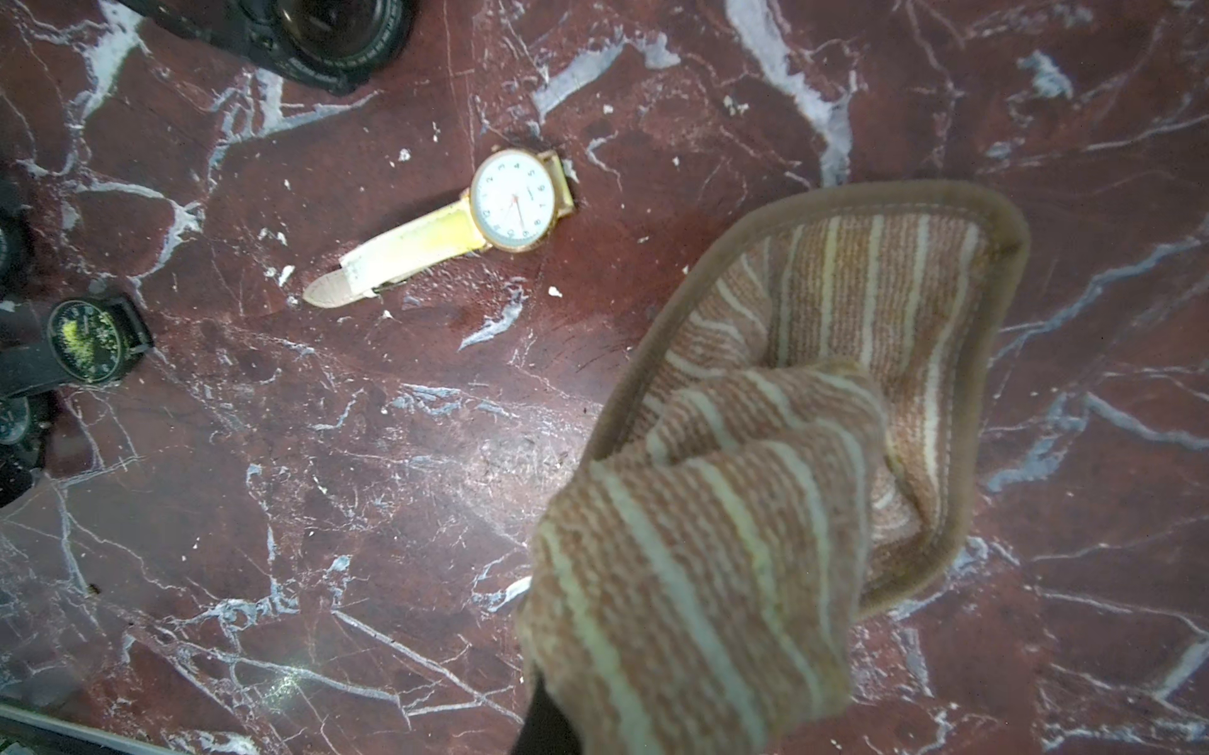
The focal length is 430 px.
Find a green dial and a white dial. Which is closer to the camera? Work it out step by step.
Green dial: at (90, 365), depth ≈ 20.9 cm
White dial: at (514, 184), depth ≈ 14.6 cm
Comparison: 14.6 < 20.9
Closer: white dial
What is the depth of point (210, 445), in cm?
22.4
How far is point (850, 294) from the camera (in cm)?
13.6
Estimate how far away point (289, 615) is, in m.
0.244
